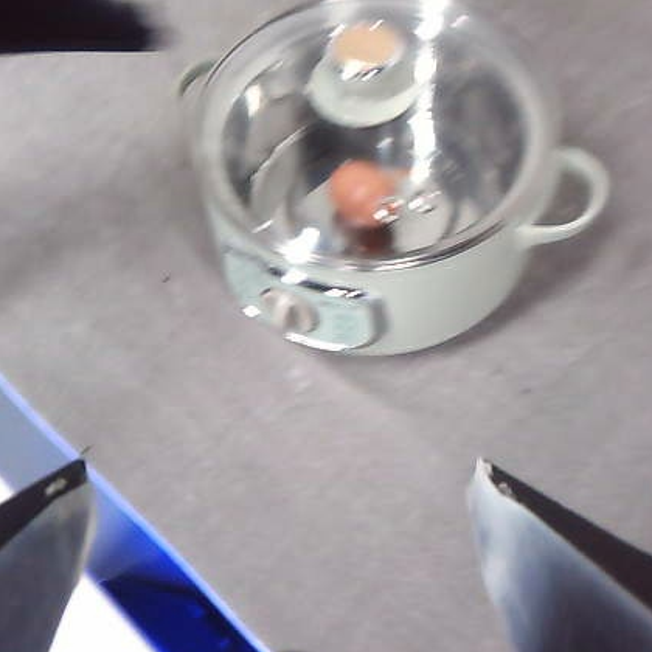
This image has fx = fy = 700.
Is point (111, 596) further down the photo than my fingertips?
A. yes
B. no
A. yes
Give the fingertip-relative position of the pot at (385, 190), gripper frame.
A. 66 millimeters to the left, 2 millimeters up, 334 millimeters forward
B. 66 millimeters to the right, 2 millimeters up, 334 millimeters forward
B. 66 millimeters to the right, 2 millimeters up, 334 millimeters forward
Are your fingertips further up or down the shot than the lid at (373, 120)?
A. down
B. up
A. down
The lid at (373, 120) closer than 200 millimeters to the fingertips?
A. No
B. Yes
A. No
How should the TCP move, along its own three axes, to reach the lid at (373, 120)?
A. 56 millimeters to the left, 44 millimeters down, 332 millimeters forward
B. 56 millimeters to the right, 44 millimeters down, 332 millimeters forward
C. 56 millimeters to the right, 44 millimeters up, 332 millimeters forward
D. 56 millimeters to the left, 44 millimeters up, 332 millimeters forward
C. 56 millimeters to the right, 44 millimeters up, 332 millimeters forward
